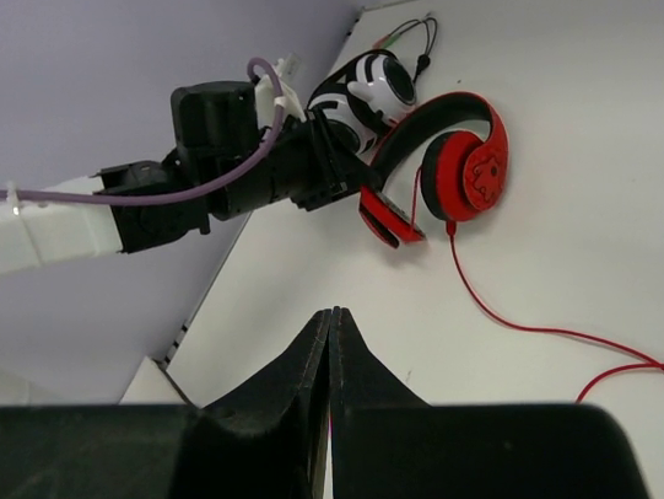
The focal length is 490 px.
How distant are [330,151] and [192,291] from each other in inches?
18.75

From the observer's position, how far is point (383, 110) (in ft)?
1.895

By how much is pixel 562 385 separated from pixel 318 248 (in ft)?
1.175

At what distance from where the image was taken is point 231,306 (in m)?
0.730

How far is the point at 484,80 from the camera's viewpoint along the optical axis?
56.9 centimetres

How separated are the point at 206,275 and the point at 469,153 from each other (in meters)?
0.568

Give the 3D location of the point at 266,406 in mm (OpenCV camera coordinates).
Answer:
(-10, 25, 76)

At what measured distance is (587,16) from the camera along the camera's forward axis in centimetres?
50.3

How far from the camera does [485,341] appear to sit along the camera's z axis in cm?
42.3

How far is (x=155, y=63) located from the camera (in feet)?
2.432

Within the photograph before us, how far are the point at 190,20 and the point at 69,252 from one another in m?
0.506

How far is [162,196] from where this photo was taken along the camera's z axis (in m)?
0.390

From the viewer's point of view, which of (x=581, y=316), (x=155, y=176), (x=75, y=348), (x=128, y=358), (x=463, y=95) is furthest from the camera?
(x=128, y=358)

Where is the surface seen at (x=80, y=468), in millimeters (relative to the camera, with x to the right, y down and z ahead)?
(-16, 14, 31)

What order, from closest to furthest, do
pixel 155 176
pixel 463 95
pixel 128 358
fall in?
pixel 155 176 < pixel 463 95 < pixel 128 358

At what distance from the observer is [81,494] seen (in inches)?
1.18

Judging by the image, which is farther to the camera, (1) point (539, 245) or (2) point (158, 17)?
(2) point (158, 17)

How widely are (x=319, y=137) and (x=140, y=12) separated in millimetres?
419

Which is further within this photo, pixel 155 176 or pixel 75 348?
pixel 75 348

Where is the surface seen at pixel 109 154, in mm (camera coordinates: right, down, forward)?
(-331, -142, 734)

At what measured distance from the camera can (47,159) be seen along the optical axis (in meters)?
0.690

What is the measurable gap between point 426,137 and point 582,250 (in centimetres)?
25.4

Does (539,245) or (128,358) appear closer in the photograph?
(539,245)
